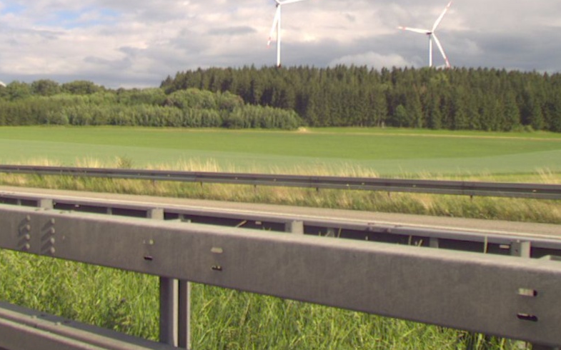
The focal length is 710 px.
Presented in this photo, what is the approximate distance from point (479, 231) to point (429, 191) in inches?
145

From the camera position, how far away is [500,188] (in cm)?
1588

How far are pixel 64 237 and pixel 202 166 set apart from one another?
10.1 meters

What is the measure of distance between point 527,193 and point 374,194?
3.68 m

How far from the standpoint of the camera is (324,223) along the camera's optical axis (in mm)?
14224

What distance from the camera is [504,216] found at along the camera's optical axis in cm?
1552

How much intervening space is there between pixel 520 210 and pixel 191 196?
360 inches

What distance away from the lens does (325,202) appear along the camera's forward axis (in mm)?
18152

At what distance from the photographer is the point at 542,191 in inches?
606

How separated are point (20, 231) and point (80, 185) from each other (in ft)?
36.4

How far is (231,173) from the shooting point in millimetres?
20840

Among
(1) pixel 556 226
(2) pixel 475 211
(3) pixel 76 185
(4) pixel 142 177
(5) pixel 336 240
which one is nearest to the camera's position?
(5) pixel 336 240

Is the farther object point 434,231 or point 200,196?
point 200,196

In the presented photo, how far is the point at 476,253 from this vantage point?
10.7 m

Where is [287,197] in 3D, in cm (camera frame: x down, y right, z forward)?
(56, 14, 1875)

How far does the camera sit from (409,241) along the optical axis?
11873 mm

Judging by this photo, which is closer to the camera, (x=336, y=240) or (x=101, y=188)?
(x=336, y=240)

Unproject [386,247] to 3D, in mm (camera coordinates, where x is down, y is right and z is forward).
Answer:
(1050, 1558, 11101)

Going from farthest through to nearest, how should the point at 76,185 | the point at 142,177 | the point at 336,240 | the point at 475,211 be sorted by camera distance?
the point at 76,185, the point at 142,177, the point at 475,211, the point at 336,240

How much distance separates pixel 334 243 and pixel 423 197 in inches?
223

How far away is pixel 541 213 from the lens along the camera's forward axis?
15.2 meters

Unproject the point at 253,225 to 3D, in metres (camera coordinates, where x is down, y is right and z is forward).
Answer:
(0.93, -0.56, 13.92)

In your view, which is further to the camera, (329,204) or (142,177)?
(142,177)
